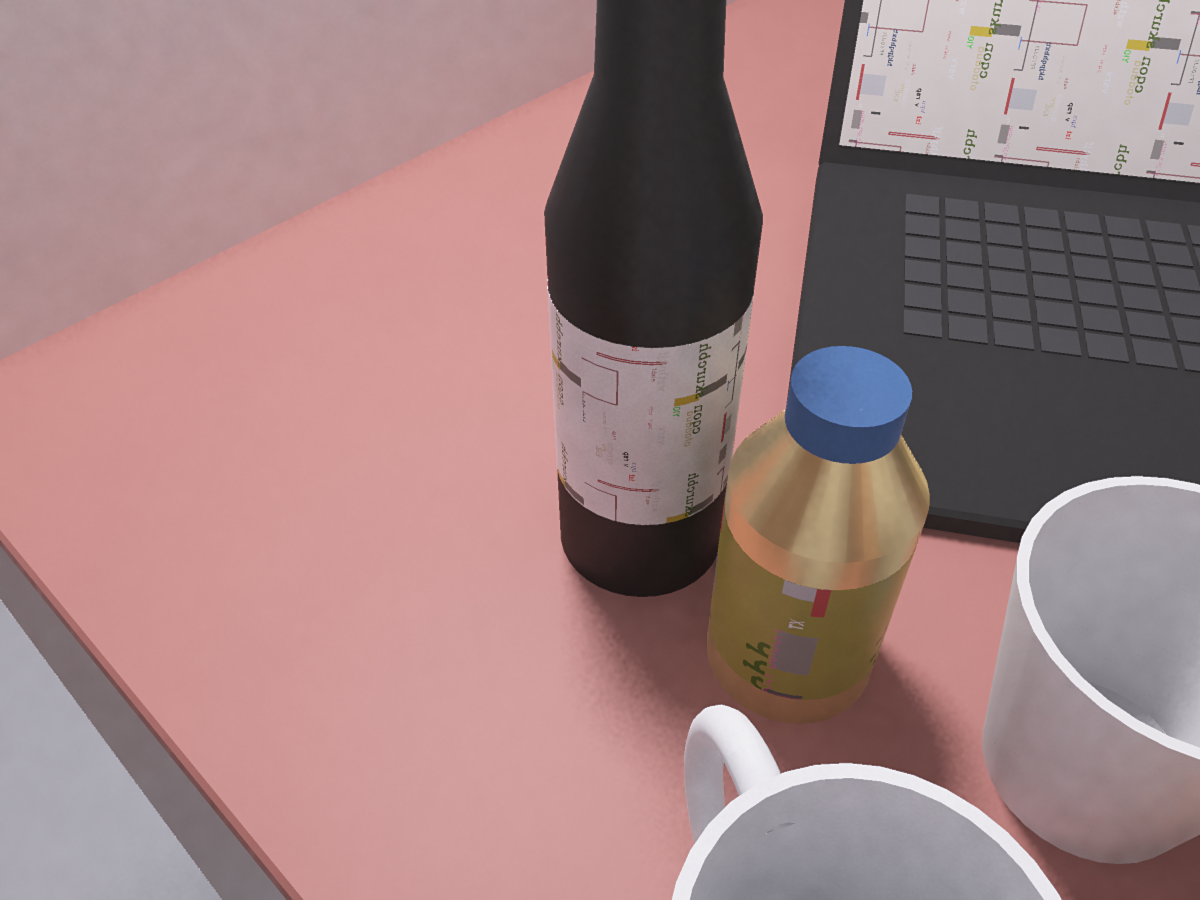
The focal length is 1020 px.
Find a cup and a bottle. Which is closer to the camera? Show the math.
Cup: pixel (1126, 648), depth ≈ 31.7 cm
Bottle: pixel (816, 539), depth ≈ 26.2 cm
Depths: 26.2 < 31.7
Answer: bottle
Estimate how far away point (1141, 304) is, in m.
0.450
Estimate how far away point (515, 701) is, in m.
0.330
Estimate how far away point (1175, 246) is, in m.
0.480
